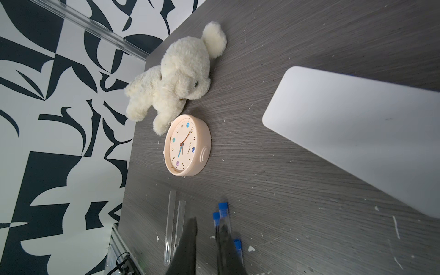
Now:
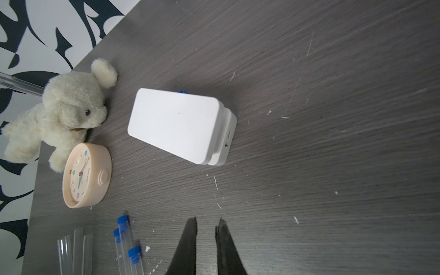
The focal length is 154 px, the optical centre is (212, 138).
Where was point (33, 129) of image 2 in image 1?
[149, 94]
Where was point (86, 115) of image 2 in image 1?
[195, 86]
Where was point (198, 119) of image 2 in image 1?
out of view
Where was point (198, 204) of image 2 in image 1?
[347, 240]
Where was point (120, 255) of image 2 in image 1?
[218, 238]
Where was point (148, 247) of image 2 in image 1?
[252, 248]
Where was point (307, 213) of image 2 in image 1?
out of view
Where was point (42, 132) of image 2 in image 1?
[154, 97]
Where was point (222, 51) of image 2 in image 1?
out of view
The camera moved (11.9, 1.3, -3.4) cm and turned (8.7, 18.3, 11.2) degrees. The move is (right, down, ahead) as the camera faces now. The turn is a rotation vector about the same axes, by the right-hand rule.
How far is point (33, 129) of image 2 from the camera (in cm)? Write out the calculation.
Match in image 1: (149, 94)
Lens distortion: small
Corrected for the turn = (149, 94) rotated by (-8.7, -18.3, -11.2) degrees = (76, 132)
Disparity in x = 76 - 33 = 43 px
Pixels from centre = 76 - 212 = -136 px
Depth = (focal length * move right - pixels from centre * move ahead) / disparity = (154 * 11.9 - (-136) * (-3.4)) / 43 = (1832.6 - 462.4) / 43 = 1370.2 / 43 = 31.9 cm
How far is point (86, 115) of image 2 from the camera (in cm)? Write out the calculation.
Match in image 1: (195, 86)
Lens distortion: small
Corrected for the turn = (195, 86) rotated by (-8.7, -18.3, -11.2) degrees = (135, 117)
Disparity in x = 135 - 86 = 49 px
Pixels from centre = 135 - 212 = -77 px
Depth = (focal length * move right - pixels from centre * move ahead) / disparity = (154 * 11.9 - (-77) * (-3.4)) / 49 = (1832.6 - 261.8) / 49 = 1570.8 / 49 = 32.1 cm
